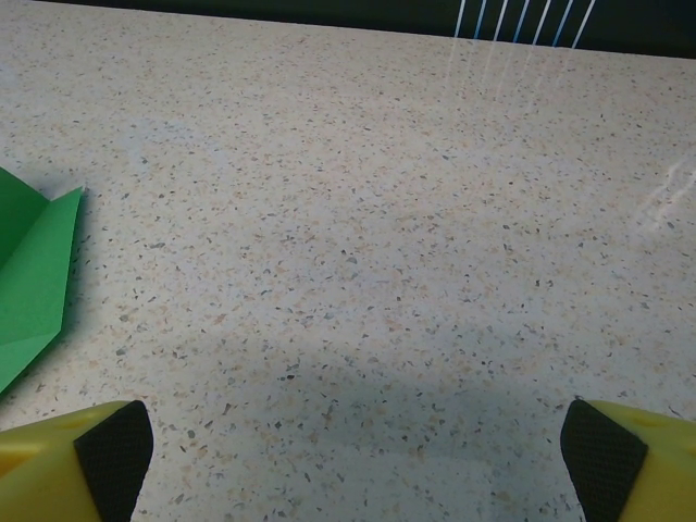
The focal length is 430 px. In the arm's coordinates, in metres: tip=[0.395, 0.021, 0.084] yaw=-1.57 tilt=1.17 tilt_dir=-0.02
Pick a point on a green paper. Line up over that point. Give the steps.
Green paper: at (37, 225)
Spot straight below the gripper: (344, 501)
Gap right in the image ≈ -0.163 m
Gap up in the image ≈ 0.126 m
Image right, in the arm's axes = (cos(yaw), sin(yaw)) = (cos(-1.57), sin(-1.57)) = (0.001, -1.000)
Image up, in the arm's axes = (-sin(yaw), cos(yaw)) = (1.000, 0.001)
Move = gap right · image right + gap up · image up = -0.163 · (0.001, -1.000) + 0.126 · (1.000, 0.001) = (0.126, 0.163) m
Goal = tip + move = (0.395, 0.021) + (0.126, 0.163) = (0.521, 0.184) m
Length of the move = √(0.126² + 0.163²) = 0.206 m
Lined up to begin with (within 0.02 m)? 0.206 ≥ 0.02, so no
